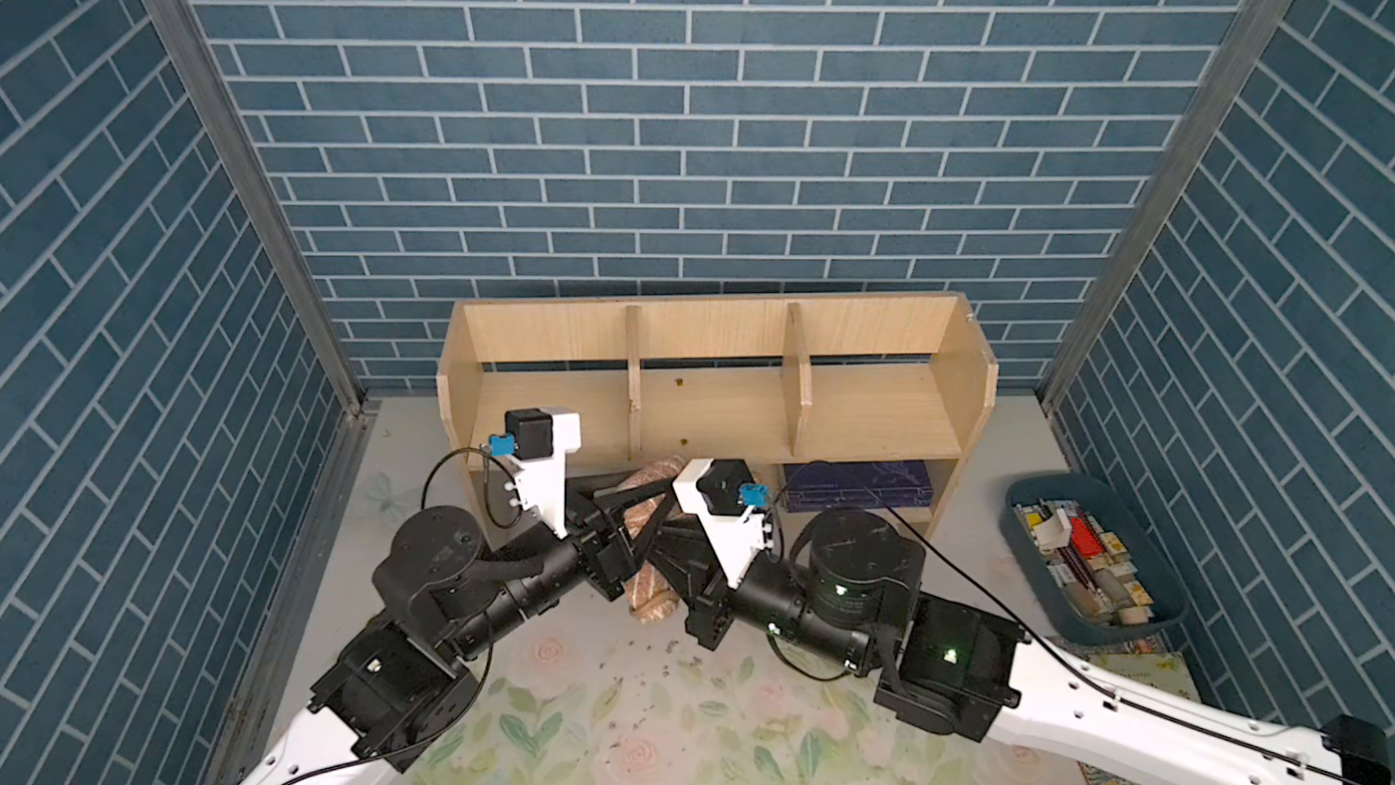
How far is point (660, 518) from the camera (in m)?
0.573
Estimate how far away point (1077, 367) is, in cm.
120.3
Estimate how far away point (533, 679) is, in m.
0.921
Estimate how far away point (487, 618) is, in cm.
51.1
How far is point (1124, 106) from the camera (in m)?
0.905
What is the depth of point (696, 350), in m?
0.871
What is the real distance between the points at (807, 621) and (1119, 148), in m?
0.834
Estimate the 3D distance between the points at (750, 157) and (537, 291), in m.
0.373
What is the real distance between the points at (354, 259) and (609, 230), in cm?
37.9
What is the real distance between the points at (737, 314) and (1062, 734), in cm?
53.7
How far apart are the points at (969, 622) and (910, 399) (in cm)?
43.5
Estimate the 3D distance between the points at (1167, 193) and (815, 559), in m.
0.864
